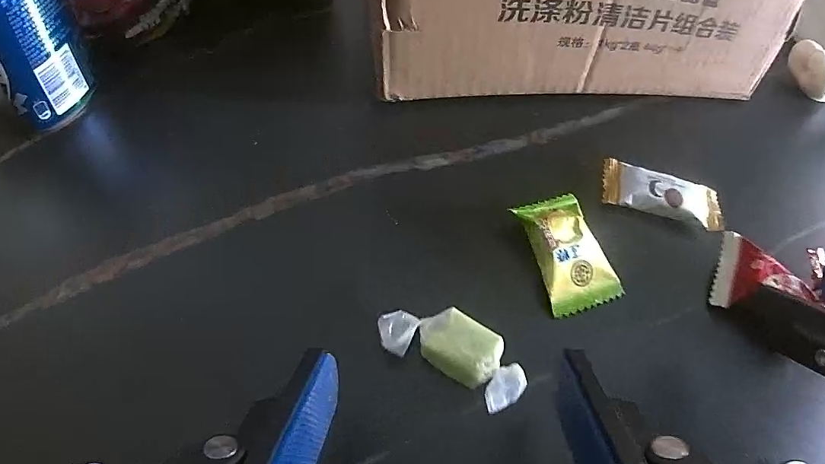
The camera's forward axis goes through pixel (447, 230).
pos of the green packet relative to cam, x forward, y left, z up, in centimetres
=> (16.5, -4.9, -1.5)
